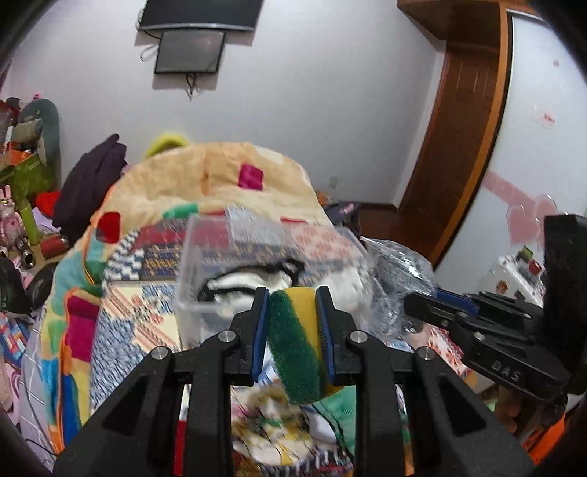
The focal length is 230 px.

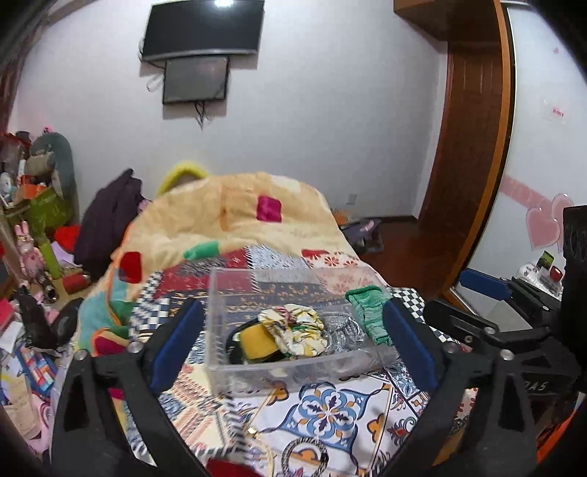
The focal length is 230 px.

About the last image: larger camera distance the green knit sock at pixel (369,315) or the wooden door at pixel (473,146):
The wooden door.
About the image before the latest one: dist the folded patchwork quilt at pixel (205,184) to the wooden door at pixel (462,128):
205.3 centimeters.
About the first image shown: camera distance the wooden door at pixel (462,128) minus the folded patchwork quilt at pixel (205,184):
75.8 centimeters.
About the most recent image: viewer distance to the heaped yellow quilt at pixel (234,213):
67.6 centimeters.
